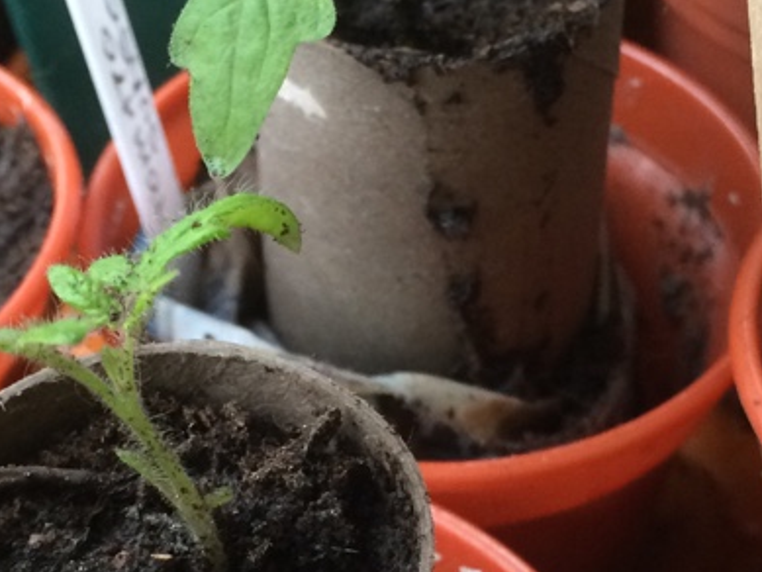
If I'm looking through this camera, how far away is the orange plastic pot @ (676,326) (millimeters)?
328

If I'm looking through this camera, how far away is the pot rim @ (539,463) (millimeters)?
281

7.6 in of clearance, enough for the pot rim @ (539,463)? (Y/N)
Y.

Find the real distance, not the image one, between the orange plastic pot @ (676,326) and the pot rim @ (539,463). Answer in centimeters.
5.4

